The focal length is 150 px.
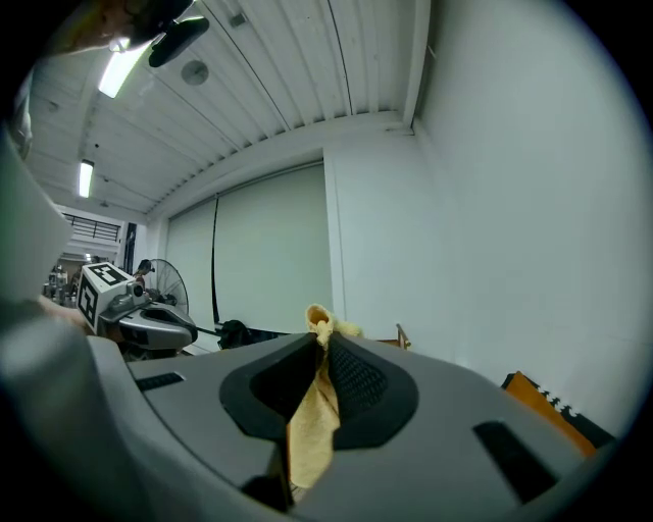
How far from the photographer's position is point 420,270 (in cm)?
116.7

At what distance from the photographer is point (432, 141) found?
1086 millimetres

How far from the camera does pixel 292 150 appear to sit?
1.609m

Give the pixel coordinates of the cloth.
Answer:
(309,414)

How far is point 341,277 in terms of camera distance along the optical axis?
134.4 cm

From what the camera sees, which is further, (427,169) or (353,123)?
(353,123)

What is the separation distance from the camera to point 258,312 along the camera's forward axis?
5.659 feet

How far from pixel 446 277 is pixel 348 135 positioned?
1.811m

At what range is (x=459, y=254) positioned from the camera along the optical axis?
3.391 ft

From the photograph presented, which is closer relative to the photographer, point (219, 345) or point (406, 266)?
point (406, 266)

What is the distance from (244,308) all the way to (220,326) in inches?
22.87

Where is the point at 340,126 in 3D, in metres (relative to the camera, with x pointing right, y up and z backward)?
(0.149, 1.516, -1.443)

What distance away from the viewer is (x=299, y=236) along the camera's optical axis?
169.5 centimetres

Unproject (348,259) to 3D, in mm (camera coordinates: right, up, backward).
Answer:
(189, -10, -1357)

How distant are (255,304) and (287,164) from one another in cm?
181.9

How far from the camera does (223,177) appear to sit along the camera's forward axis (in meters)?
1.851

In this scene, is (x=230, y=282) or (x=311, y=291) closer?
(x=311, y=291)

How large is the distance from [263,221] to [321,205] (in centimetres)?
77.9
